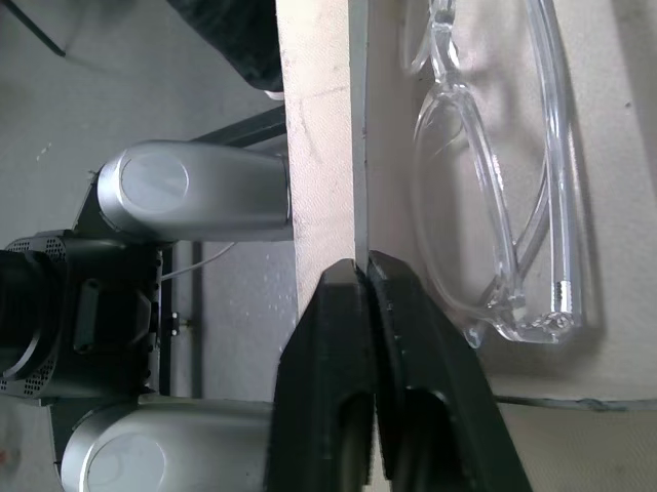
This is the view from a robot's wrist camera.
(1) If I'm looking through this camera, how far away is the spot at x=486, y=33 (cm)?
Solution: 12.3 cm
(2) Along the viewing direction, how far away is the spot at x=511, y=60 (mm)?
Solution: 117 mm
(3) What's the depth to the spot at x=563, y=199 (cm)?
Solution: 10.0 cm
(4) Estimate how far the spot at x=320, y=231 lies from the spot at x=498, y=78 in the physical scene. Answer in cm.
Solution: 7.2 cm
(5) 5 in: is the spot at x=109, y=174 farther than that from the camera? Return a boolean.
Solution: true
